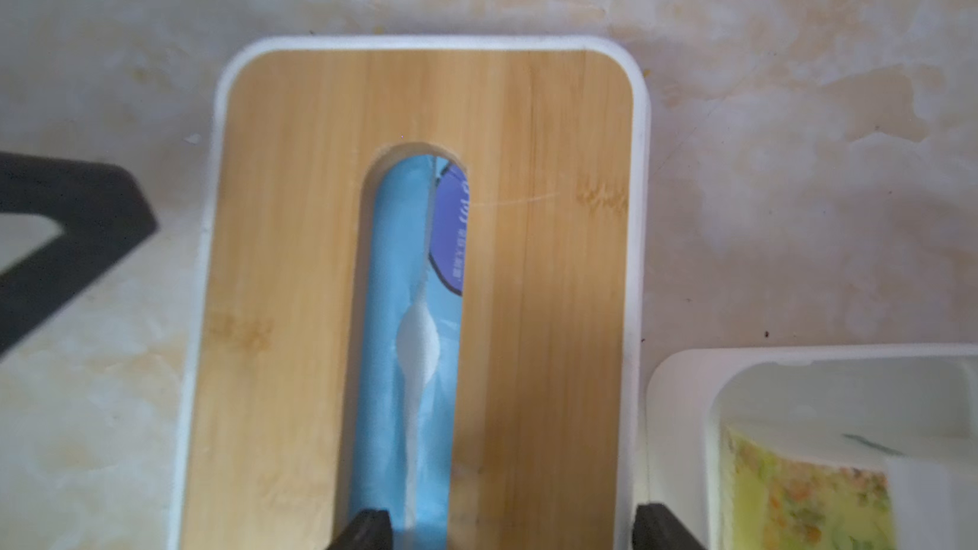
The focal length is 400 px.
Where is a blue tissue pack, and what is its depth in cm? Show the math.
Location: (382, 361)
Edges: (358, 382), (456, 389)
Size in pixels = √((456 - 358)² + (389 - 382)²) = 98 px
True size ≈ 2.9 cm
Depth = focal length × true size / size in pixels = 400 × 2.9 / 98 = 11.8 cm
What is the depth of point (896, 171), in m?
0.159
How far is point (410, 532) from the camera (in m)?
0.108
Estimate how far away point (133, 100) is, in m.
0.190
